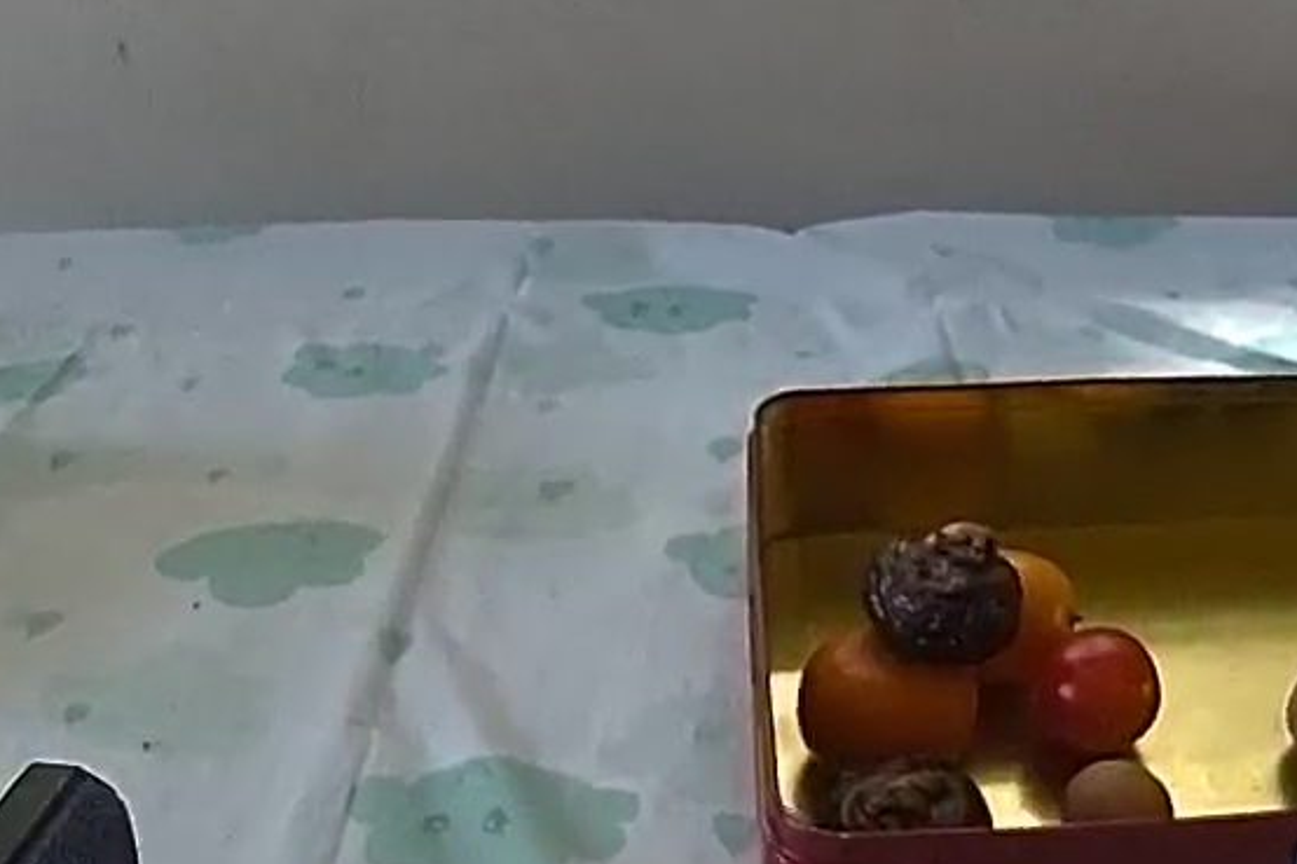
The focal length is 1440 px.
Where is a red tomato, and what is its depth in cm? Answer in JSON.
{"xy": [1101, 684], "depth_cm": 32.4}
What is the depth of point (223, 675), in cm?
36.6
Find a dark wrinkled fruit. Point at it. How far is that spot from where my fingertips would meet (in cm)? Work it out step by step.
Where the fingertips would meet: at (711, 741), depth ≈ 13.1 cm
Dark wrinkled fruit: at (944, 600), depth ≈ 31.1 cm
Forward = object depth − fingertip depth = 31.1 − 13.1 = 18.0 cm
Right of the fingertips ≈ 5.1 cm
Down from the fingertips ≈ 1.7 cm
Distance = √(forward² + right² + down²) = √(18.0² + 5.1² + 1.7²) = 18.8 cm
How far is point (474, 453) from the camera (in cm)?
47.1
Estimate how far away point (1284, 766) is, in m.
0.32
